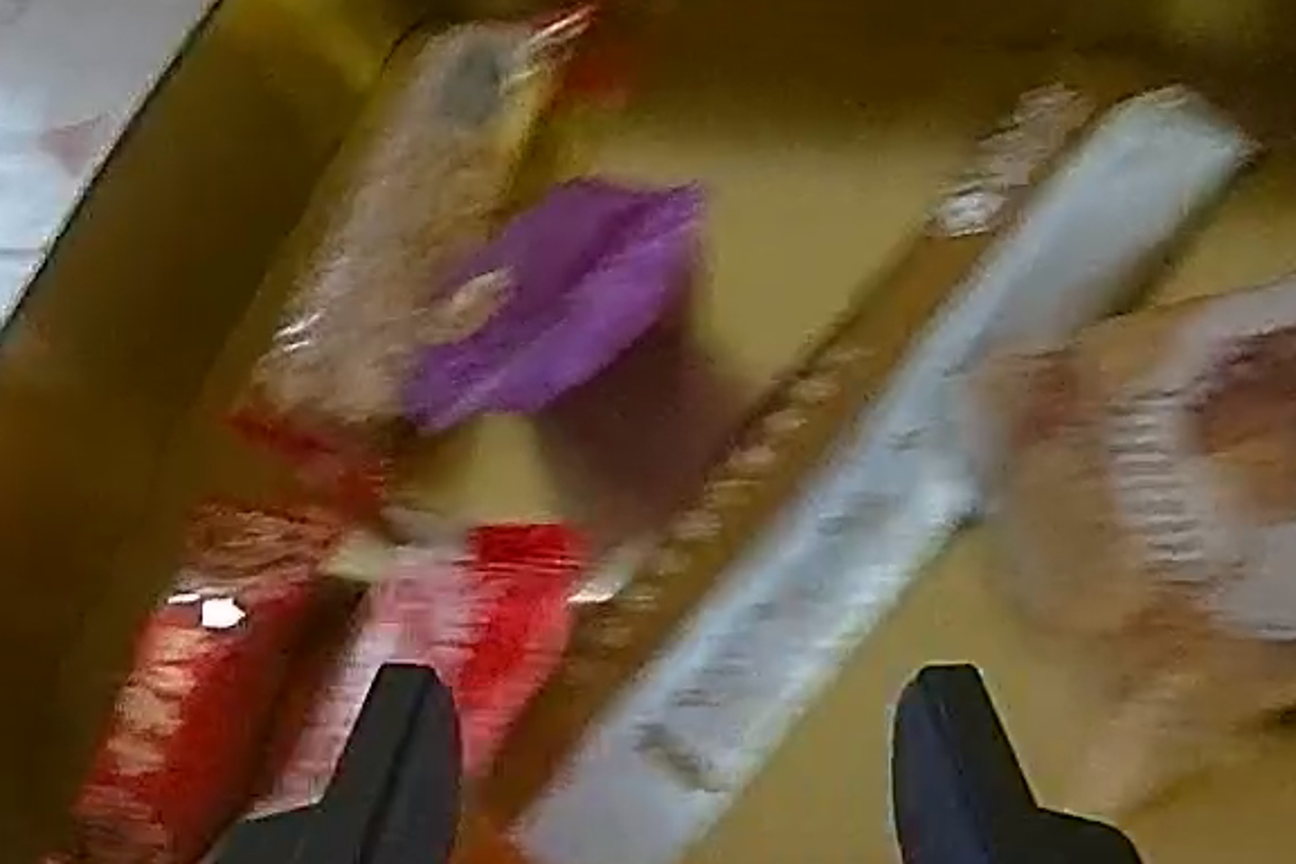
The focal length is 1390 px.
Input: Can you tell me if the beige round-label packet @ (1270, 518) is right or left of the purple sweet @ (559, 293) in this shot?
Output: right
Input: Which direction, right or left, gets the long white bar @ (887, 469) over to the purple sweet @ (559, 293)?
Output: left
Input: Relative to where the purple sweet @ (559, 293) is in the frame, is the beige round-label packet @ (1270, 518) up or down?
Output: down
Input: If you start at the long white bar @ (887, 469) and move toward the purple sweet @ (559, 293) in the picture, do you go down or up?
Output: up
